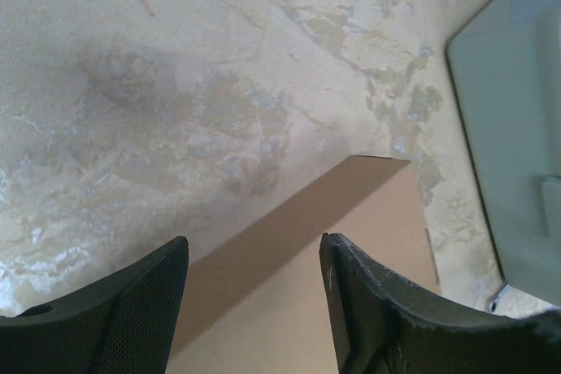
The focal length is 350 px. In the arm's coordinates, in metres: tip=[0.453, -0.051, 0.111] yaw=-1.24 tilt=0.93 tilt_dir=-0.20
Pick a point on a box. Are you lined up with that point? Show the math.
Box: pixel (252, 323)
Going straight down, the gripper lands at: (183, 210)
Offset right in the picture ≈ 0.017 m
Offset up in the picture ≈ -0.055 m
Picture right, in the arm's axes = (cos(yaw), sin(yaw)) = (cos(-1.24), sin(-1.24)) = (0.325, -0.946)
Picture up, in the arm's axes = (-sin(yaw), cos(yaw)) = (0.946, 0.325)
Move = offset right · picture right + offset up · picture up = 0.017 · (0.325, -0.946) + (-0.055) · (0.946, 0.325) = (-0.047, -0.034) m
New position = tip + move = (0.453, -0.051) + (-0.047, -0.034) = (0.406, -0.085) m
Distance to move = √((-0.047)² + (-0.034)²) = 0.058 m
Lined up (within 0.02 m)? 0.058 ≥ 0.02, so no
